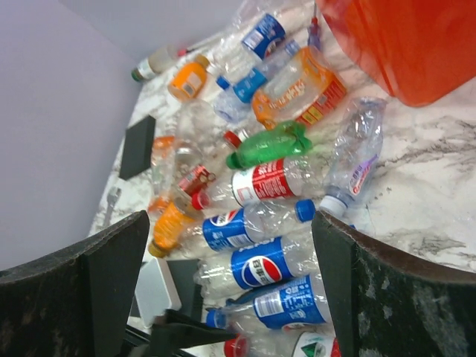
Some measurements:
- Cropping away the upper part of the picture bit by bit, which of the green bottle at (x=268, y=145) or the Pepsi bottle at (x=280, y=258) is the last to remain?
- The Pepsi bottle
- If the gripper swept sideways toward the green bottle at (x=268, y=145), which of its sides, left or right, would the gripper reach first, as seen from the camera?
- Left
